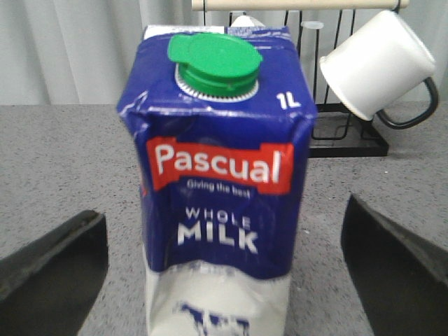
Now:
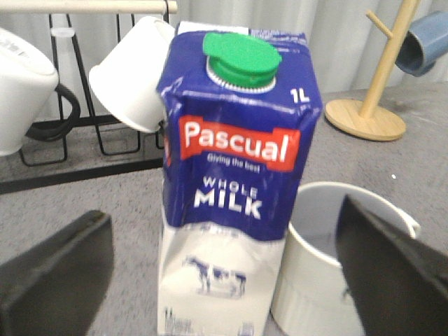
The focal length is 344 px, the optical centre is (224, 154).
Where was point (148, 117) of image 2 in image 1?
[370, 106]
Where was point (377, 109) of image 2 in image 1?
out of view
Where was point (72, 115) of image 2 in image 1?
hidden
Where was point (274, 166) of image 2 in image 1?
moved
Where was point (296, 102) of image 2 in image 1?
moved
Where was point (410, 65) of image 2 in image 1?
out of view
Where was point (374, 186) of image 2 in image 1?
out of view
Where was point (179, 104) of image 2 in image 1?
moved
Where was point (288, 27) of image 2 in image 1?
out of view
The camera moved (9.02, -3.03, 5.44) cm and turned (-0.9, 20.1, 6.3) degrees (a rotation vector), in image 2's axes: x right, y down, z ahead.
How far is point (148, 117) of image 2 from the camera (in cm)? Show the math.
In image 1: (370, 106)
Lens distortion: small
Without the rotation = (370, 106) rotated by (0.9, -20.1, -6.3) degrees = (236, 96)
Disparity in x = 236 - 148 = 88 px
Pixels from centre = 236 - 224 = 12 px
Depth = (focal length * move right - pixels from centre * move ahead) / disparity = (344 * 9.02 - 12 * 5.44) / 88 = (3102.88 - 65.28) / 88 = 3037.6 / 88 = 34.5 cm
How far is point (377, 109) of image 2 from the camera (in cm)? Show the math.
In image 1: out of view, so can't triangulate
Depth ≈ 59.9 cm
